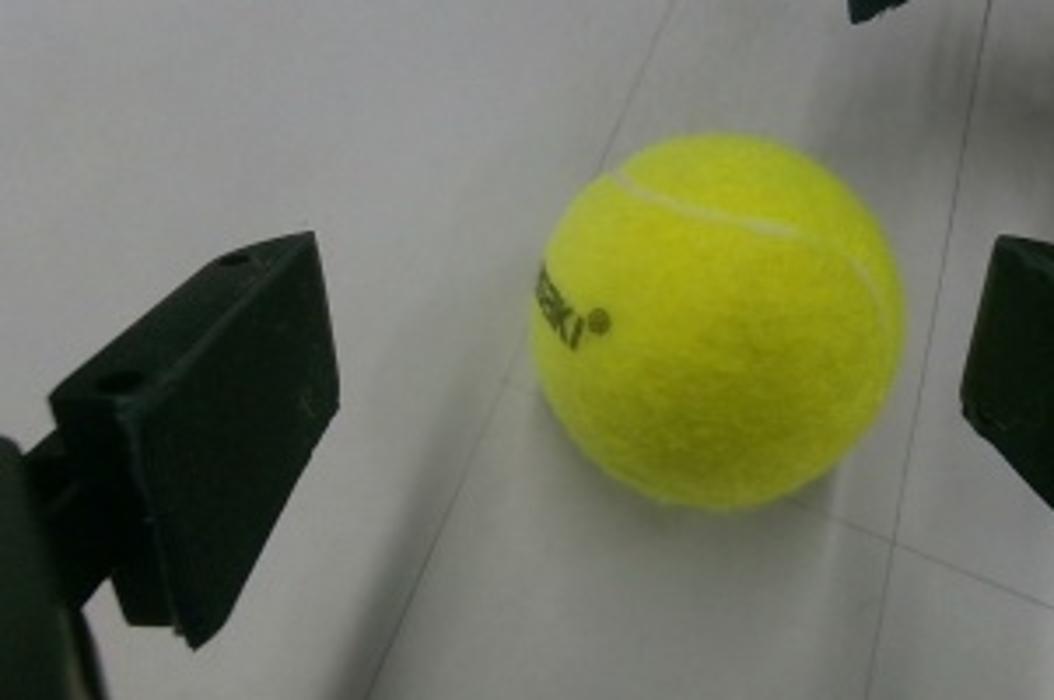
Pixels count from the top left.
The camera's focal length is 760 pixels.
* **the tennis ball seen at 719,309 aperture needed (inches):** 2.4
